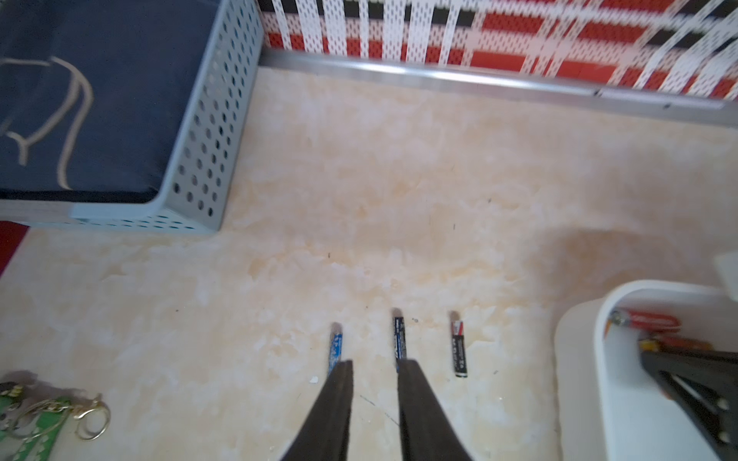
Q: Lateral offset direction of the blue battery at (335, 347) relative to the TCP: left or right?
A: left
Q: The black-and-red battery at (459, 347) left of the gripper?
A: No.
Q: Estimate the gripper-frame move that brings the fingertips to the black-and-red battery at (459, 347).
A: Right by 7.5 cm; down by 10.0 cm; forward by 9.5 cm.
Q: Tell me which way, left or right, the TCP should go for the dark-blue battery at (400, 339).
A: right
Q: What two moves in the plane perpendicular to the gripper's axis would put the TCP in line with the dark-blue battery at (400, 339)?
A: Right by 2.4 cm; down by 9.6 cm.
